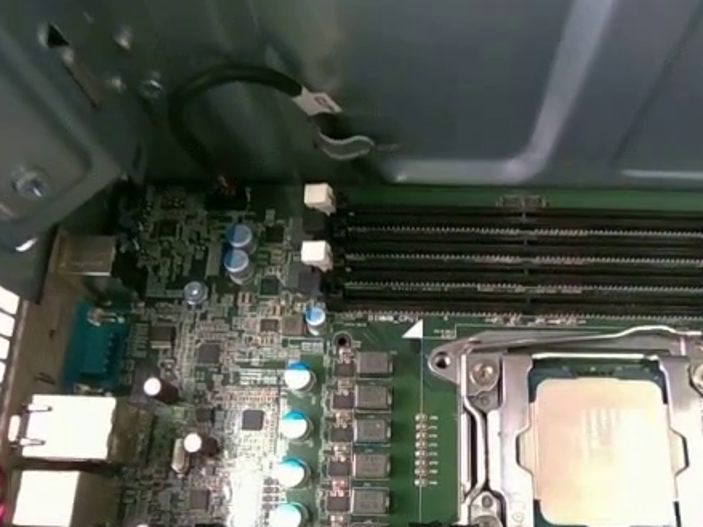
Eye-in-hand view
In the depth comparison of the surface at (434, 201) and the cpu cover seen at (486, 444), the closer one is the cpu cover seen at (486, 444).
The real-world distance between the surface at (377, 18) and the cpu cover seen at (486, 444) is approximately 12.1 cm.
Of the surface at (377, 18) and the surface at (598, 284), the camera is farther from the surface at (598, 284).
